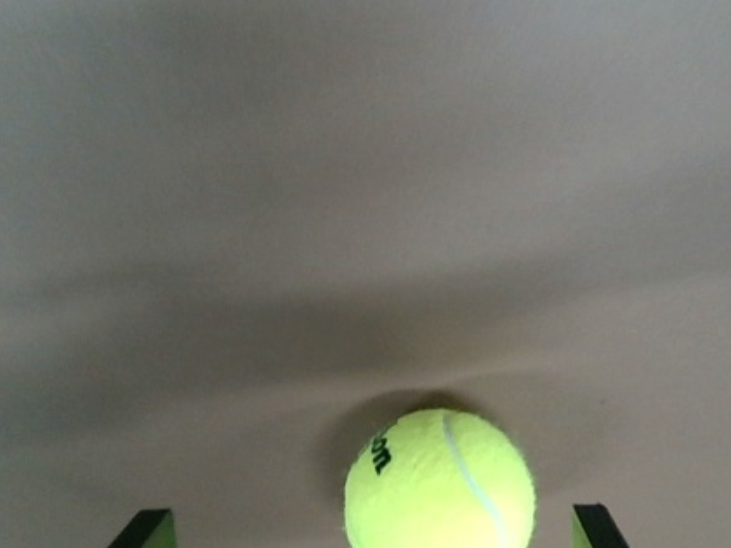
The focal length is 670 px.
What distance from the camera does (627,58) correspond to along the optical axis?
7.56 inches

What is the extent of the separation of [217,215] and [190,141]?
0.025m

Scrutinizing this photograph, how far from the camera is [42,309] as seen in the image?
0.774 feet

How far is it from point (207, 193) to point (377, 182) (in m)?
0.054

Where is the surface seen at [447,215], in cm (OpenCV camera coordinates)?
(2.7, -1.9, 21.6)

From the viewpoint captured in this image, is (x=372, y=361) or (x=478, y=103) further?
(x=372, y=361)

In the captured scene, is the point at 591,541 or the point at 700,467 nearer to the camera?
the point at 591,541

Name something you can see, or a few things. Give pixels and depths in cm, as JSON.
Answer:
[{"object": "tennis ball", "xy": [440, 507], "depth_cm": 20.6}]

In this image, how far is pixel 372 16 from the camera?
191 millimetres

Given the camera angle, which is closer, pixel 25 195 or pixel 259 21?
pixel 259 21

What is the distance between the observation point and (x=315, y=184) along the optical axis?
213 mm

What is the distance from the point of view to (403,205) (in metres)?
0.215

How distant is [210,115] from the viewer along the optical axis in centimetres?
20.5

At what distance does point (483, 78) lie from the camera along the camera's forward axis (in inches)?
7.75

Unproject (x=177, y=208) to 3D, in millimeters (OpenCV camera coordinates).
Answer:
(-59, -21, 219)

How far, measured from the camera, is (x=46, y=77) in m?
0.202

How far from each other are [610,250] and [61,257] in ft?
0.594

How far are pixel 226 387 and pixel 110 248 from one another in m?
0.063
